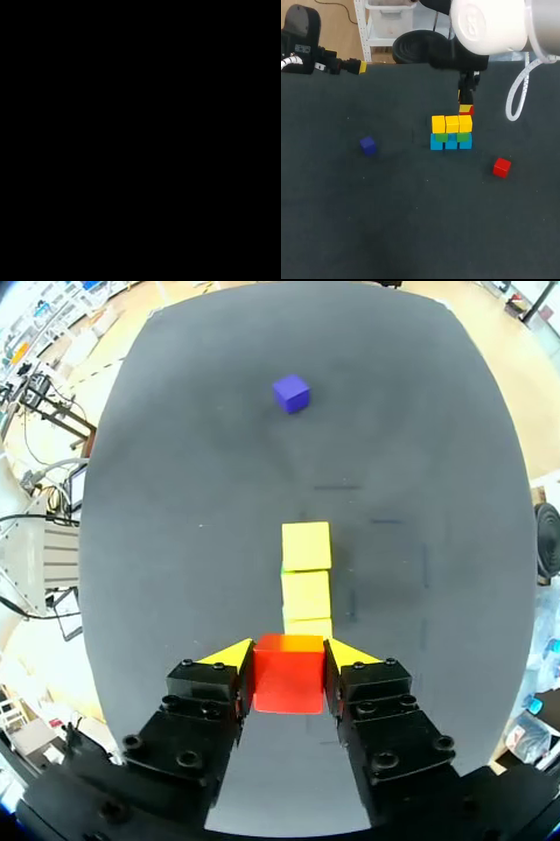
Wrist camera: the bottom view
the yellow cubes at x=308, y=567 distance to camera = 15.5 cm
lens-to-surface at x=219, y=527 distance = 25.5 cm
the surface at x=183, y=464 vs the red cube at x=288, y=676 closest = The red cube at x=288, y=676
